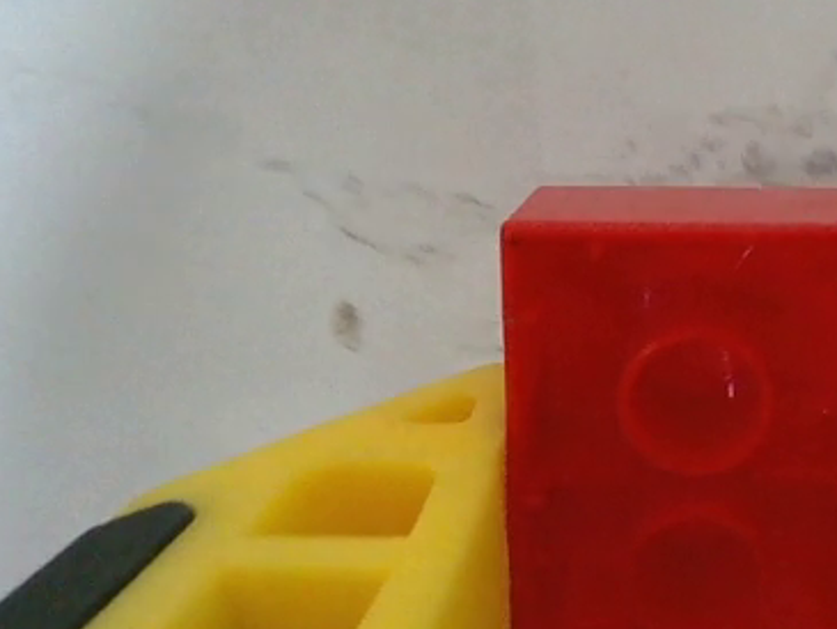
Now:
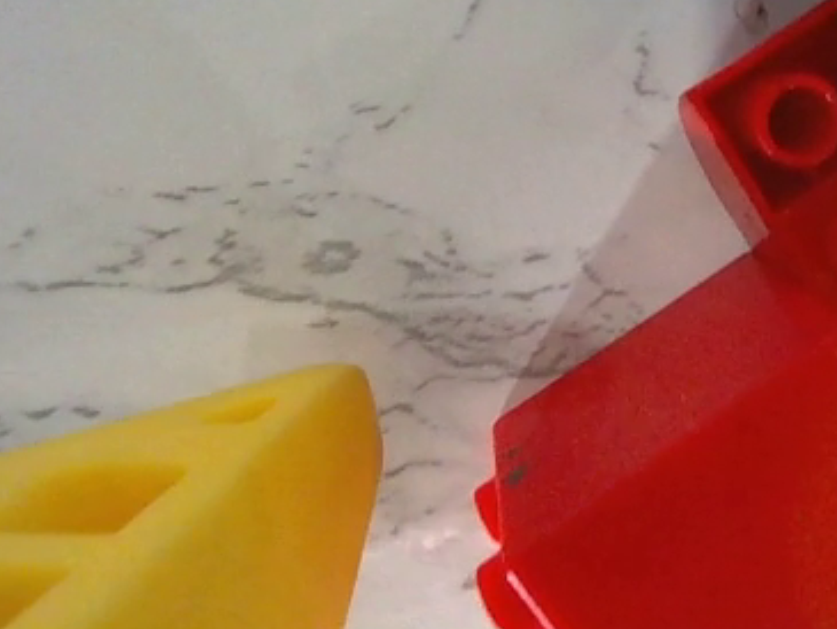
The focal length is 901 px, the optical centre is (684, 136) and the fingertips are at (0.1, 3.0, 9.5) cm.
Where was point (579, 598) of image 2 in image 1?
out of view
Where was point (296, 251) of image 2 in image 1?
[797, 158]
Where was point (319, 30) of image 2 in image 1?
[812, 1]
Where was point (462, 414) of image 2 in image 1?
out of view
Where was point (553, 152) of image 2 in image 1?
out of view
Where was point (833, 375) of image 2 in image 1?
out of view
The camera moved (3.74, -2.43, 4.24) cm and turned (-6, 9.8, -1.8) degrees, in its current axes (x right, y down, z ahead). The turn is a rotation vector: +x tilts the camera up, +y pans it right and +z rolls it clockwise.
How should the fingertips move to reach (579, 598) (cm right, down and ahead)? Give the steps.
Same point in image 1: out of view, so can't triangulate
Depth ≈ 8.1 cm
Right of the camera = (x − centre x) × depth ÷ focal length = (579 − 684) × 8.1 ÷ 901 = -0.9 cm
Down from the camera = (y − centre y) × depth ÷ focal length = (598 − 136) × 8.1 ÷ 901 = 4.2 cm
Offset = (right, down, depth) − fingertips = (-0.9, 4.2, 8.1) − (0.1, 3.0, 9.5) = (-1.0, 1.2, -1.4) cm
Is that point where the fingertips would close? yes
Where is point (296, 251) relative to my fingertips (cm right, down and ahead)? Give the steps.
Same point in image 1: (797, 158)
Lens distortion: small
Without the rotation = (797, 158) rotated by (6, -9.8, 1.8) degrees = (643, 65)
Shift in x = 643 − 296 = 347 px
Pixels from centre = 643 − 684 = -41 px
Depth = (focal length × move right − pixels from centre × move ahead) ÷ shift = (901 × 3.74 − (-41) × 4.24) ÷ 347 = (3369.74 − (-173.84)) ÷ 347 = 3543.58 ÷ 347 = 10.2 cm
Right of the camera = (x − centre x) × depth ÷ focal length = (296 − 684) × 10.2 ÷ 901 = -4.4 cm
Down from the camera = (y − centre y) × depth ÷ focal length = (251 − 136) × 10.2 ÷ 901 = 1.3 cm
Offset = (right, down, depth) − fingertips = (-4.4, 1.3, 10.2) − (0.1, 3.0, 9.5) = (-4.5, -1.7, 0.7) cm
Is that point where the fingertips would close? maybe
